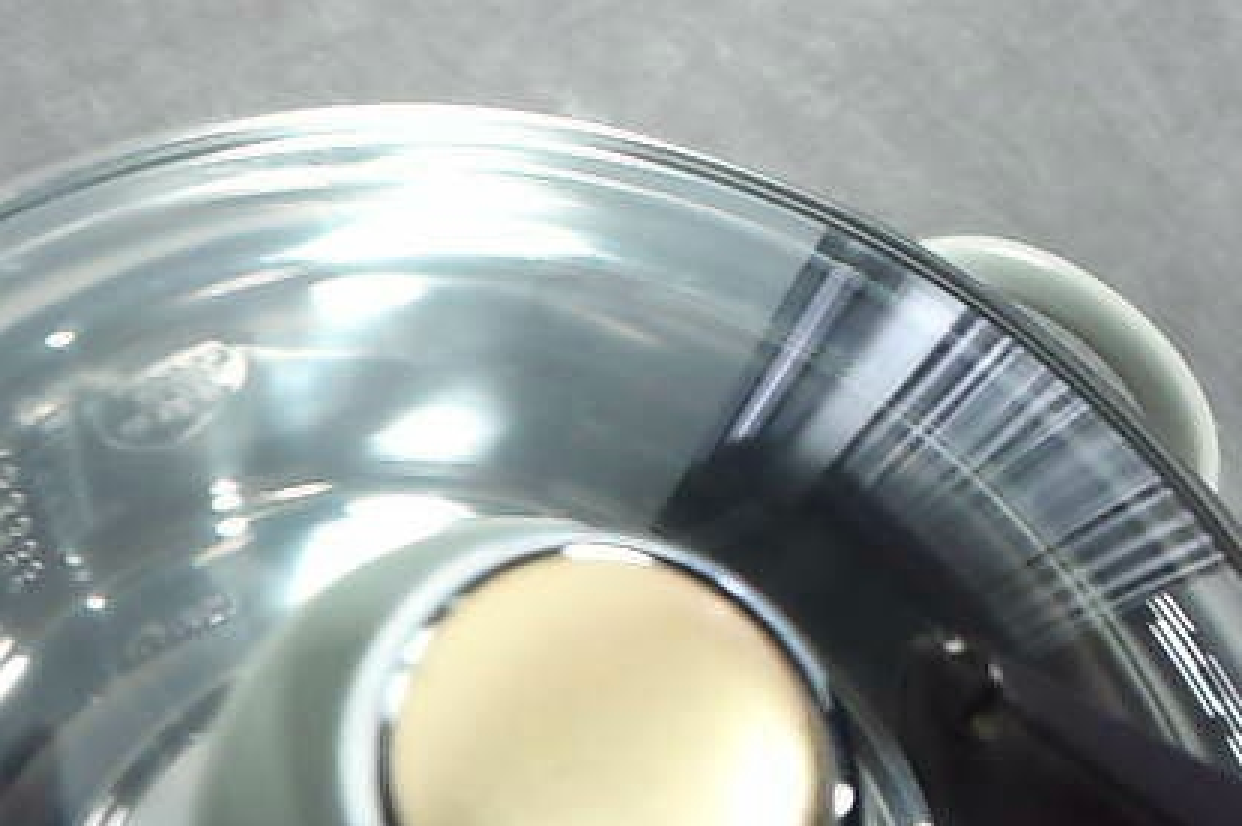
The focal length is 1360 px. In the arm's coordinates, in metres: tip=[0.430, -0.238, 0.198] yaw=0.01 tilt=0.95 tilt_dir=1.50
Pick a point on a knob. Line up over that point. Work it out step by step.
Knob: pixel (609, 791)
Spot straight below the gripper: (448, 677)
Error right in the image ~ 0.014 m
Error up in the image ~ -0.013 m
Image right, in the arm's axes = (cos(yaw), sin(yaw)) = (cos(0.01), sin(0.01)) = (1.000, 0.010)
Image up, in the arm's axes = (-sin(yaw), cos(yaw)) = (-0.010, 1.000)
Move = error right * image right + error up * image up = 0.014 * (1.000, 0.010) + (-0.013) * (-0.010, 1.000) = (0.014, -0.013) m
Goal = tip + move = (0.430, -0.238) + (0.014, -0.013) = (0.444, -0.251) m
Distance to move = sqrt(0.014**2 + (-0.013)**2) = 0.019 m
Already lined up (within 0.02 m)? 0.019 < 0.02, so yes
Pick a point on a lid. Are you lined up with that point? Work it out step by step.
Lid: pixel (222, 405)
Spot straight below the gripper: (448, 677)
Error right in the image ~ -0.030 m
Error up in the image ~ 0.075 m
Image right, in the arm's axes = (cos(yaw), sin(yaw)) = (cos(0.01), sin(0.01)) = (1.000, 0.010)
Image up, in the arm's axes = (-sin(yaw), cos(yaw)) = (-0.010, 1.000)
Move = error right * image right + error up * image up = -0.030 * (1.000, 0.010) + 0.075 * (-0.010, 1.000) = (-0.031, 0.075) m
Goal = tip + move = (0.430, -0.238) + (-0.031, 0.075) = (0.399, -0.163) m
Distance to move = sqrt((-0.031)**2 + 0.075**2) = 0.081 m
Lined up (within 0.02 m)? 0.081 >= 0.02, so no
